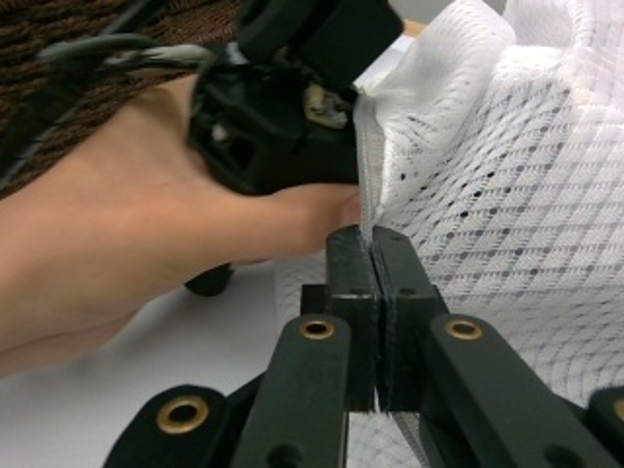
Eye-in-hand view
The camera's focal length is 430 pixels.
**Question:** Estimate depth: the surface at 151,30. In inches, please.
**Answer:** approximately 10.1 inches

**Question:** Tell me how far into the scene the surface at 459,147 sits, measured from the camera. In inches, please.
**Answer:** approximately 5.4 inches

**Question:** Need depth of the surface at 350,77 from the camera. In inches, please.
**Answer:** approximately 5.1 inches

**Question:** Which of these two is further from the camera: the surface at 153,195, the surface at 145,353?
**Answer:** the surface at 145,353

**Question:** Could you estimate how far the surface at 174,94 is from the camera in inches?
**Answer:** approximately 6.0 inches

